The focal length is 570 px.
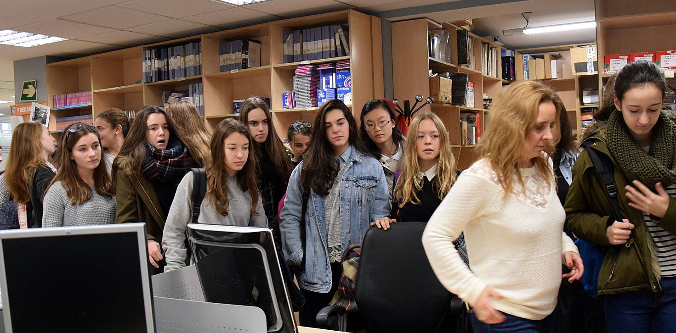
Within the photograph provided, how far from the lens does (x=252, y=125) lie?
10.4 feet

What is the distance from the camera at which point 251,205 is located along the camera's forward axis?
2.74 meters

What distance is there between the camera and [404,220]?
8.98 feet

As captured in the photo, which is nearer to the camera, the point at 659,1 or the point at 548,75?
the point at 659,1

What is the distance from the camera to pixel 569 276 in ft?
6.06

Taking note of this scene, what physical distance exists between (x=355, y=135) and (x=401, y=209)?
1.60 ft

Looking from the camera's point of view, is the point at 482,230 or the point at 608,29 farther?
the point at 608,29

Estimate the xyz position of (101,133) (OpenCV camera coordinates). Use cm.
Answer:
(-152, -21, 365)

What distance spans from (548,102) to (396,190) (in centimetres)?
123

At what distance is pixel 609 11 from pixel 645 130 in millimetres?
3082

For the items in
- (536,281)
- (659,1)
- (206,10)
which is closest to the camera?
(536,281)

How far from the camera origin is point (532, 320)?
1.71 m

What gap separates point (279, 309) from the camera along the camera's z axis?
1725 mm

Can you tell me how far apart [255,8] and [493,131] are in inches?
158

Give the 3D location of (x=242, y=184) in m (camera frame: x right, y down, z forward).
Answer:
(-0.46, 0.09, 2.73)

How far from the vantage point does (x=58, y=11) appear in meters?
5.15

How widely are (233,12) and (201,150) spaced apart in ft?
8.68

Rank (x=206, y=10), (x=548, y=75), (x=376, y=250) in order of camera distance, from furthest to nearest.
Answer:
(x=548, y=75) > (x=206, y=10) > (x=376, y=250)

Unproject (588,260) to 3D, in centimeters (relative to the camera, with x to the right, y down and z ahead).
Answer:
(93, 35, 213)

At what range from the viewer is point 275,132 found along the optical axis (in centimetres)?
327

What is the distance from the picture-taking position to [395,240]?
2422 millimetres

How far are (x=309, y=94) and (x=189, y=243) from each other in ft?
12.0

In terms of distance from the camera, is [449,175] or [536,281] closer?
[536,281]
